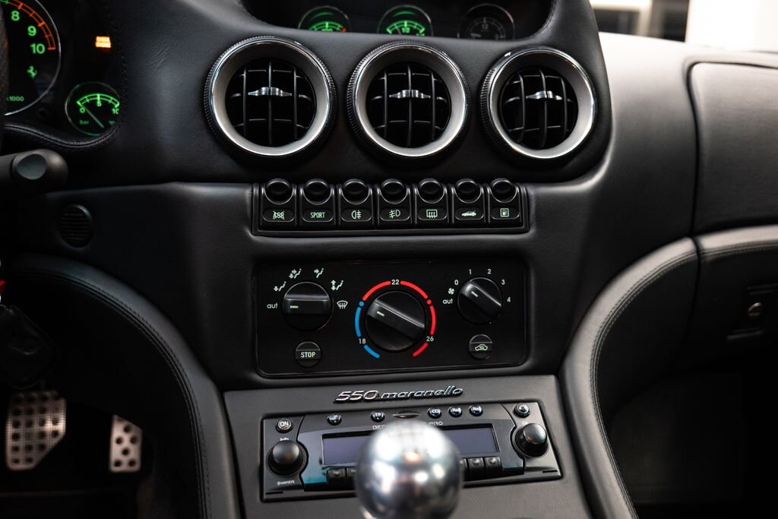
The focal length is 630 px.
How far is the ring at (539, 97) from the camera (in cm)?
47.7
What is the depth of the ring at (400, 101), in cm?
46.1
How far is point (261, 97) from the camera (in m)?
0.436
